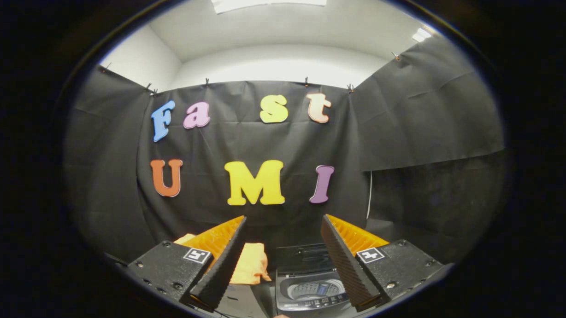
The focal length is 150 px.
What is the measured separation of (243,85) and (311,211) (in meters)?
1.169

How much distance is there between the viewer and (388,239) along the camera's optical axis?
24.26 inches

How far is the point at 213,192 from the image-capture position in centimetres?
86.3

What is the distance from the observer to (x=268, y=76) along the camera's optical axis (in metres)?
1.014

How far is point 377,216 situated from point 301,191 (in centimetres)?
59.3

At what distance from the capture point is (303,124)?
3.155 feet

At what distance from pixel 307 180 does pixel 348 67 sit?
128.3cm

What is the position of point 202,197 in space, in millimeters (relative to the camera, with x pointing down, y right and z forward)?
(289, -539, 851)

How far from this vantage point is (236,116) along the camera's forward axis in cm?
94.7

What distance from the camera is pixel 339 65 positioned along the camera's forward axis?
1.069 metres

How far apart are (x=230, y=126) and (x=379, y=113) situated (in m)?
0.978

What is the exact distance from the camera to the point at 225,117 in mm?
933

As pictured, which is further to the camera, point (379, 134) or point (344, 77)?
point (344, 77)

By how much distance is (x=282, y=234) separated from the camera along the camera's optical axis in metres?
0.877

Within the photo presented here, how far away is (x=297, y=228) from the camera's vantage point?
896 mm

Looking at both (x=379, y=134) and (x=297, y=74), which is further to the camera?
(x=297, y=74)

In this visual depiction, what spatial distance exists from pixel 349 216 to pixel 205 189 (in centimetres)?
100.4

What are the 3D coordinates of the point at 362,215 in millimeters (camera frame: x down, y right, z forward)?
(462, 567, 880)

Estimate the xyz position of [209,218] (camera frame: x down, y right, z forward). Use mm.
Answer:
(462, -505, 837)

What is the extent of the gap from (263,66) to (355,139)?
1.015 metres
